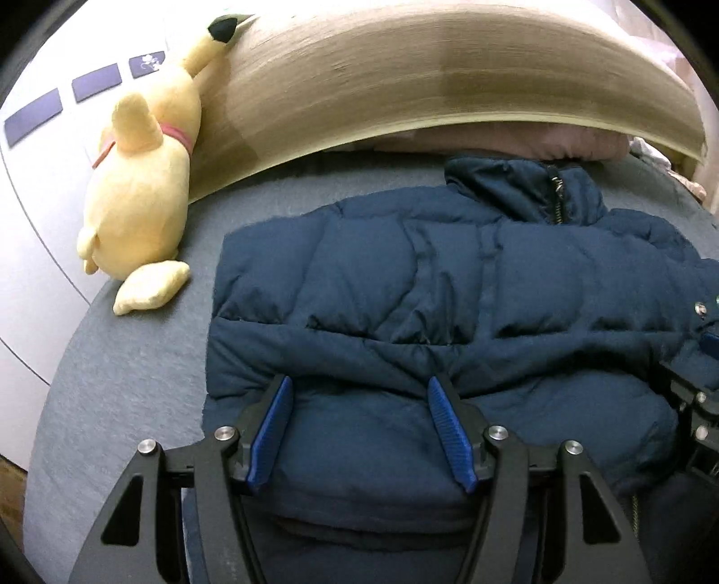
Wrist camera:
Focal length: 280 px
A straight line from the surface at (373, 183) to the surface at (177, 203) would be 22.7 centimetres long.
The 3D distance between the surface at (506, 147) and the surface at (495, 431) comes to 43.6 centimetres.
The camera is separated from the surface at (373, 183) by 29.2 centimetres.
